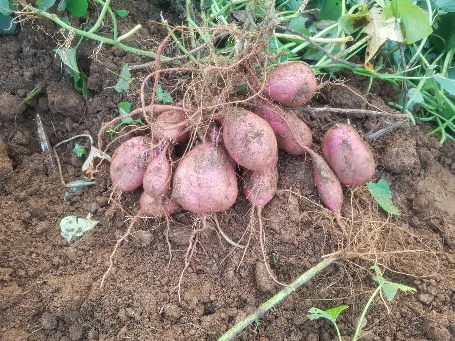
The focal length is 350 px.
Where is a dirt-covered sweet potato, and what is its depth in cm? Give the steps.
Pixel: (348, 155)
Opposite edges: (331, 127), (364, 182)
Span in pixels = √((364 - 331)² + (182 - 127)²) = 64 px
Physical span ≈ 12.0 cm
Depth = focal length · physical span / span in pixels = 350 · 12.0 / 64 = 65.6 cm
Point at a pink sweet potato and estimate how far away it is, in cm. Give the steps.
Pixel: (205, 180)
Opposite edges: (203, 213), (207, 141)
Span in pixels = √((207 - 203)² + (213 - 141)²) = 72 px
Physical span ≈ 12.2 cm
Depth = focal length · physical span / span in pixels = 350 · 12.2 / 72 = 59.3 cm
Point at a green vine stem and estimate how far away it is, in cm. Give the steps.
Pixel: (91, 35)
Opposite edges: (23, 9), (167, 58)
Span in pixels = √((167 - 23)² + (58 - 9)²) = 152 px
Physical span ≈ 27.0 cm
Depth = focal length · physical span / span in pixels = 350 · 27.0 / 152 = 62.2 cm
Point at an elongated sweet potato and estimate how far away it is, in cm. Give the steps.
Pixel: (248, 140)
Opposite edges: (229, 110), (267, 168)
Span in pixels = √((267 - 229)² + (168 - 110)²) = 69 px
Physical span ≈ 11.7 cm
Depth = focal length · physical span / span in pixels = 350 · 11.7 / 69 = 59.3 cm
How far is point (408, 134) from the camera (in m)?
0.72
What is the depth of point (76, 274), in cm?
59.9
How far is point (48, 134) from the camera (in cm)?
74.4
